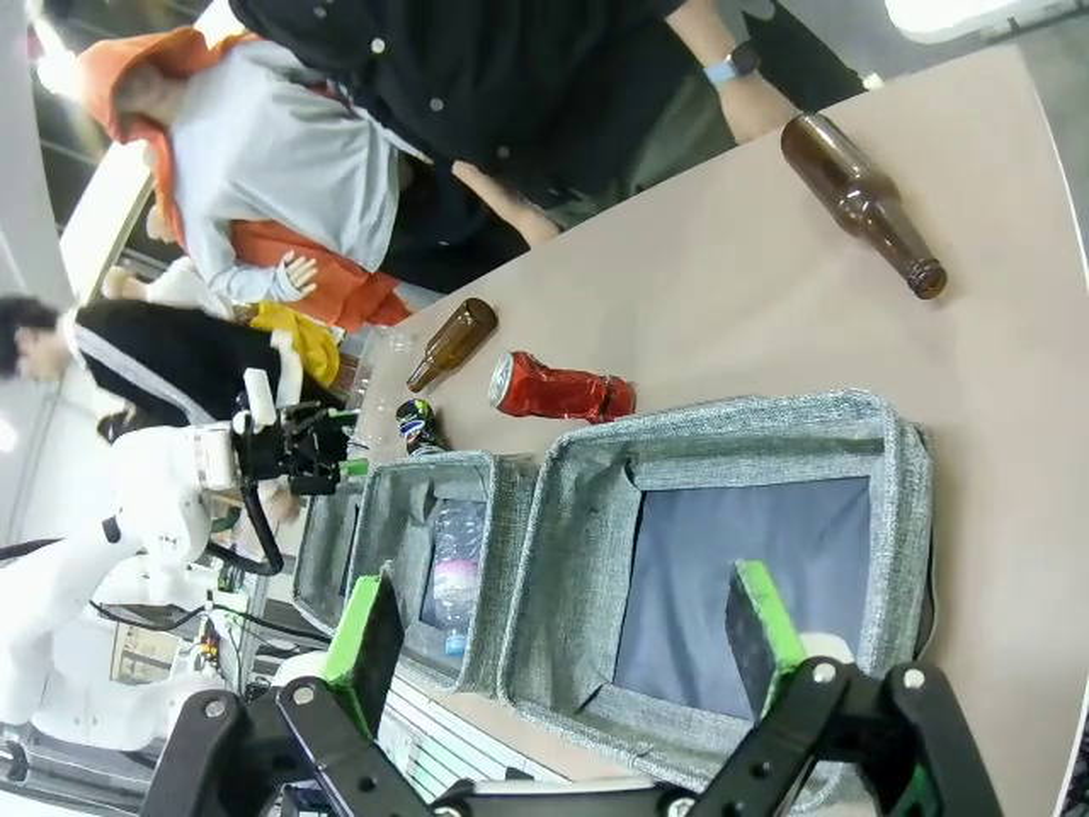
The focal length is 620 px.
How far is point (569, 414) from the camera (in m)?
0.54
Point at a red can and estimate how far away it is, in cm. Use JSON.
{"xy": [528, 390], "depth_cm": 50.9}
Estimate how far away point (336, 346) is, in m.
2.51
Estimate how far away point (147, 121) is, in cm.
98.2
